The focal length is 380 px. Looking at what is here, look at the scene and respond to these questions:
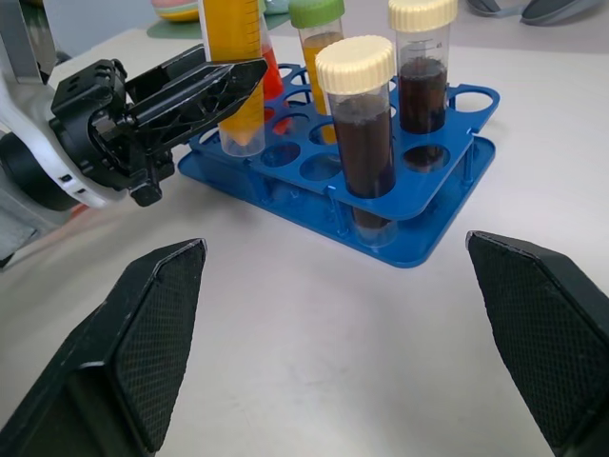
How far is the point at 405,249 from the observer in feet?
0.732

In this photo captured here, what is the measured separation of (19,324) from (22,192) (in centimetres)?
11.8

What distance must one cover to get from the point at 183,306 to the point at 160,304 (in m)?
0.011

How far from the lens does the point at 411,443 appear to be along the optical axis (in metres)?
0.154

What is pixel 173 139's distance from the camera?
0.193m

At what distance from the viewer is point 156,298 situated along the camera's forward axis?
0.227ft

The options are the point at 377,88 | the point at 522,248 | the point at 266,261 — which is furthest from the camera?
the point at 266,261

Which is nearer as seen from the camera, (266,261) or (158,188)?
(158,188)

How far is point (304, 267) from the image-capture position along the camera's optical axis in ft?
0.778

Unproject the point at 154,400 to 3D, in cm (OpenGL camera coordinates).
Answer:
(-2.6, -3.1, -6.7)

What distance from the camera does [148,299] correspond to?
6.7 centimetres

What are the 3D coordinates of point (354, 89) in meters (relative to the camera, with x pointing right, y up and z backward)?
(0.024, 0.060, -0.162)

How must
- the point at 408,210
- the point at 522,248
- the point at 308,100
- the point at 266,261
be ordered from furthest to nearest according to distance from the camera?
the point at 308,100 → the point at 266,261 → the point at 408,210 → the point at 522,248

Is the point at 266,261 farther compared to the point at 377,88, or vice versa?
the point at 266,261

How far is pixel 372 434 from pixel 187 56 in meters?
0.219

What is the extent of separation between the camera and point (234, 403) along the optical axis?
0.184 meters

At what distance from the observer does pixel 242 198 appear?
0.966ft

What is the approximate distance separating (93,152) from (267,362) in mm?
136

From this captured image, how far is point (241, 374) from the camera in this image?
0.638ft

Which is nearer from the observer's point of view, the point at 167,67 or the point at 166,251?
the point at 166,251

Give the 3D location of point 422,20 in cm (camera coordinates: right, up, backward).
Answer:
(6.3, 10.4, -18.8)

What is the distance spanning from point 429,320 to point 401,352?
0.023m

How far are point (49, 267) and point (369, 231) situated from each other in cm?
25.0
